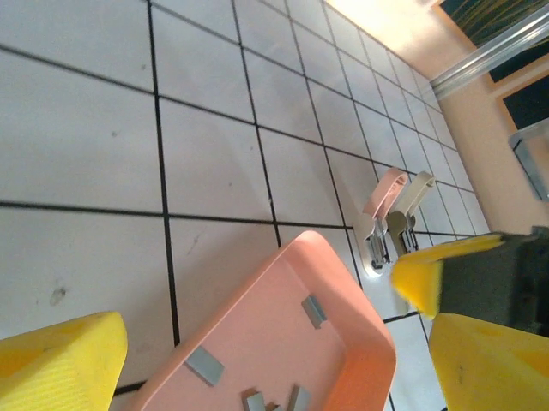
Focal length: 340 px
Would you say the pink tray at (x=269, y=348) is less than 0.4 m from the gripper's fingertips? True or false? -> true
